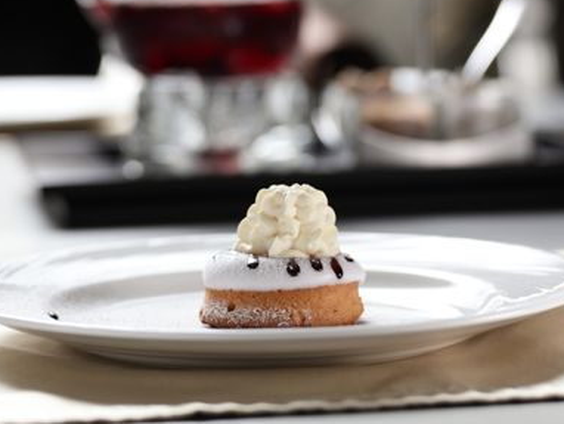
Given the whipped cream swirl and the spot at pixel (x=242, y=186), return the one farther from the camera.
=> The spot at pixel (x=242, y=186)
How far away does the small dessert cake sit from the point where this was shot? Round it. Don't use digits.
=> Thirty-nine inches
How far apart, point to point, are the whipped cream swirl located at (x=290, y=223) and the white ceramic plate located at (x=170, y=300)? Round it. Don't use digits.
=> Four inches
Depth of the white ceramic plate located at (x=170, y=300) from the viewer? Round it. Don't use digits.
=> Forty-two inches
What's the camera's distance to the spot at pixel (x=169, y=310)? Round it. Don't use digits.
=> Forty-one inches
